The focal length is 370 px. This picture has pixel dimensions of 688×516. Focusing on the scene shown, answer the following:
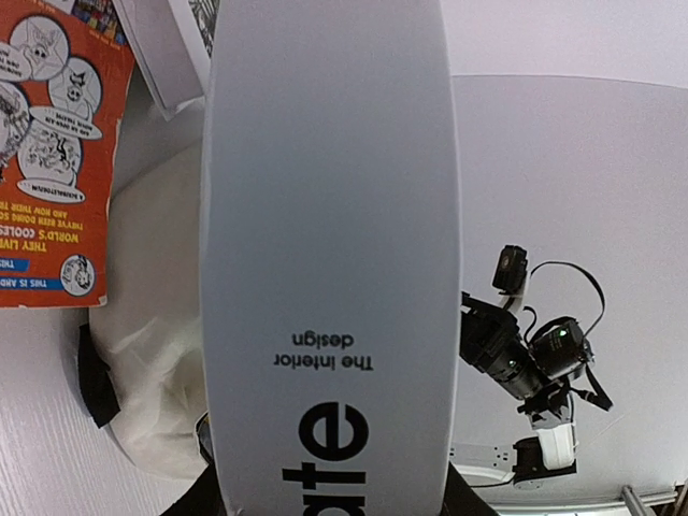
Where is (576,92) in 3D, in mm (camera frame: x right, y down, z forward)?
(563, -369, 670)

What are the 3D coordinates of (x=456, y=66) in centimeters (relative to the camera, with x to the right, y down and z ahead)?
(27.3, -41.7, 72.2)

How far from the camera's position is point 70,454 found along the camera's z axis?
0.170 m

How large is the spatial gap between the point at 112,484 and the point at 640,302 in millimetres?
956

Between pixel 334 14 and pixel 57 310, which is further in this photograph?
pixel 57 310

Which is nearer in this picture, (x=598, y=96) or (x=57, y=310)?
(x=57, y=310)

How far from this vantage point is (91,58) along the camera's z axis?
16.4 cm

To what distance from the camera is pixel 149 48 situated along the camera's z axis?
189mm

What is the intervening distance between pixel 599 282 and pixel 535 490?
0.539 meters

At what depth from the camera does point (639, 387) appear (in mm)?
614

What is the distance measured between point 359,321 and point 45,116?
19.7 centimetres

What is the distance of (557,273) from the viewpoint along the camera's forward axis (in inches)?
27.44

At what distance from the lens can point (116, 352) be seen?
0.182 m

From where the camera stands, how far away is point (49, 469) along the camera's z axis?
0.499 ft

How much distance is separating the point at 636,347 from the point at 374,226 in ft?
3.026

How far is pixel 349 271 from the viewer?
0.051m

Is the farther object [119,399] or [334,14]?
[119,399]

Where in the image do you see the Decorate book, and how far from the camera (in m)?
(324, 215), 0.051 m
